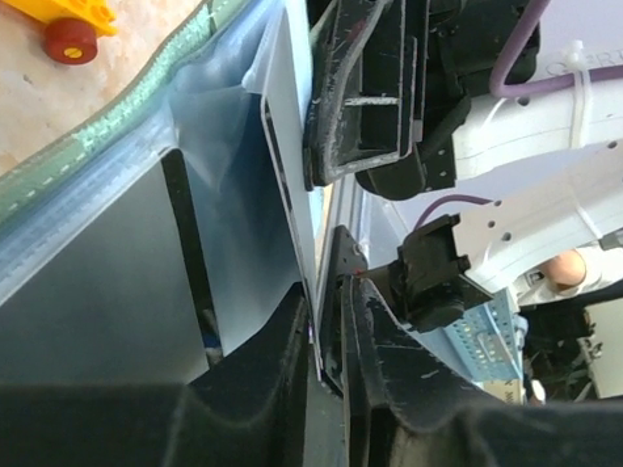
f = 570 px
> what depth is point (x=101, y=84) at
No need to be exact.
approximately 36 cm
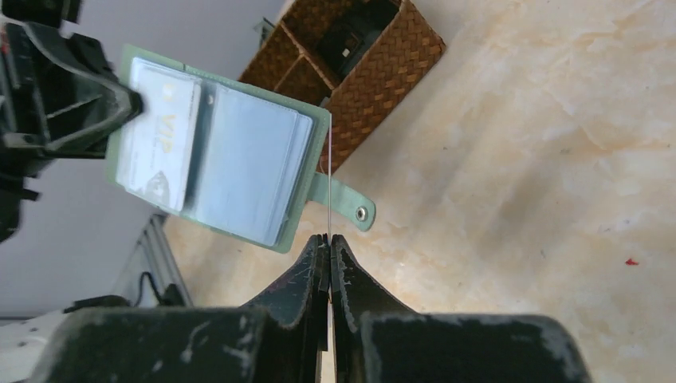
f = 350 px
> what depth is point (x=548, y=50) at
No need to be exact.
approximately 30 cm
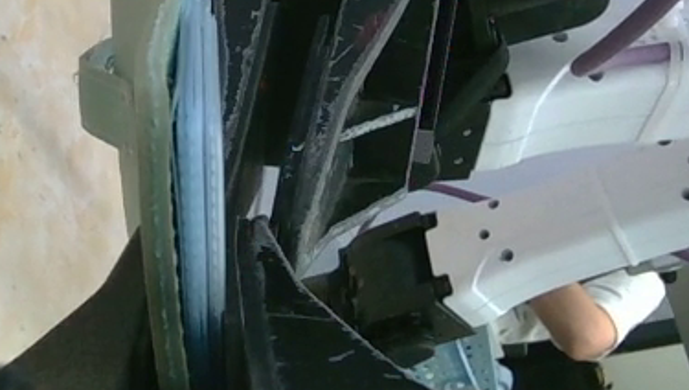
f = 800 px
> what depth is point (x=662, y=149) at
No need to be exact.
approximately 48 cm
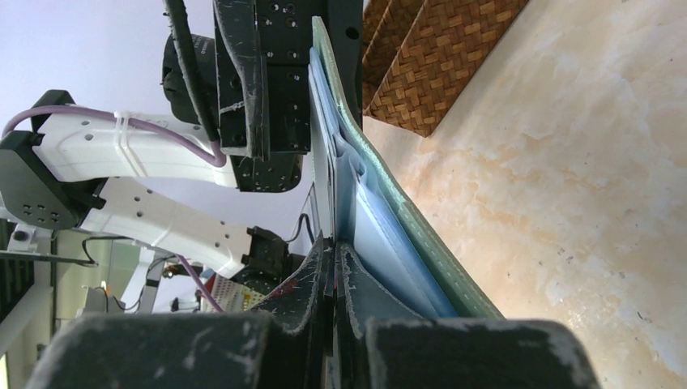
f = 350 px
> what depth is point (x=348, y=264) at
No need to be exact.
approximately 11 cm
